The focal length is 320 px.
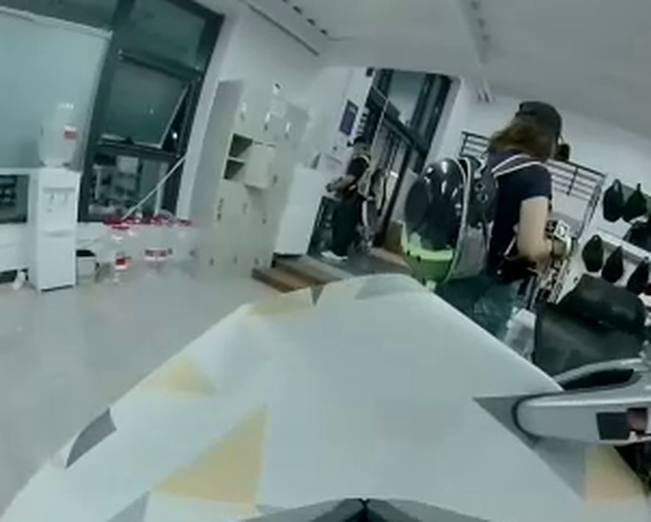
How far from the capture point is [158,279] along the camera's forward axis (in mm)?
2792

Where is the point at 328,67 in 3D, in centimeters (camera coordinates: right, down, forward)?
(-0.1, -246.0, 407.5)

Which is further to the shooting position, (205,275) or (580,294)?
(205,275)

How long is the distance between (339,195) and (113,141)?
2.660 m

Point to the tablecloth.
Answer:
(335,378)

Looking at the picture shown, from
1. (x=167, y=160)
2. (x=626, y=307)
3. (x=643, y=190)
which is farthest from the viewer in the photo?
(x=167, y=160)

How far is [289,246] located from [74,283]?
2.260 metres

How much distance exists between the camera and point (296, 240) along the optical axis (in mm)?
3959

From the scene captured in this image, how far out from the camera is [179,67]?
9.856 feet

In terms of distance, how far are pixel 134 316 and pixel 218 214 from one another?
4.229 ft

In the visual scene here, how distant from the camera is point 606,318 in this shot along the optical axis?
102.7cm

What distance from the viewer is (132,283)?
8.425 feet

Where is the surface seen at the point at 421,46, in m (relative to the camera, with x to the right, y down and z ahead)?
(0.917, -2.275, 3.183)

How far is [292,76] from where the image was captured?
370.3 cm

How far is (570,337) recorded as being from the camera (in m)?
1.073

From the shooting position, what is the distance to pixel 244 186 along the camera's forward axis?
3201mm

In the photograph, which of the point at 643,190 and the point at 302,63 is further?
the point at 302,63

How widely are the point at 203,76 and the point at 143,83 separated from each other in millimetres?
589
